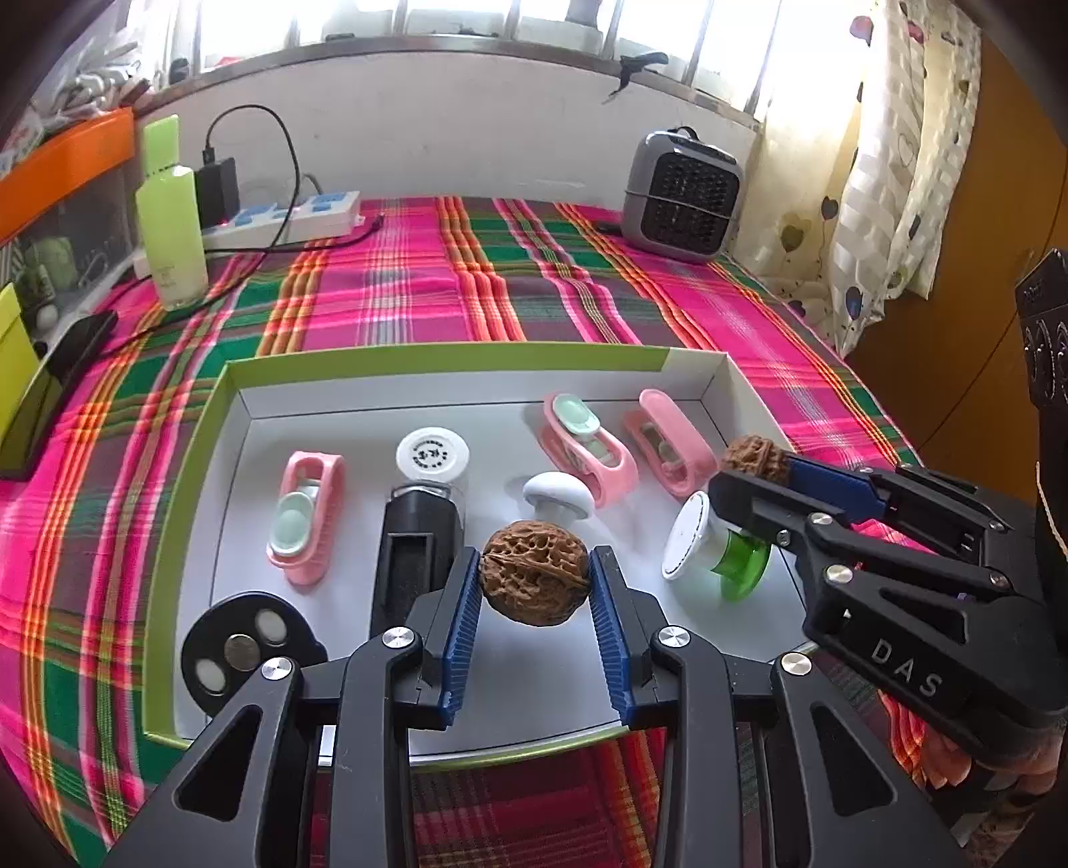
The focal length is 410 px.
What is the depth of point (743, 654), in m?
0.130
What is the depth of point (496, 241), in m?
0.330
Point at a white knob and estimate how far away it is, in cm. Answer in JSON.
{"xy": [561, 499], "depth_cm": 14.1}
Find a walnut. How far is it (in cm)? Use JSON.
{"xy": [532, 571], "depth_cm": 10.4}
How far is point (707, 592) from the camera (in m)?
0.146
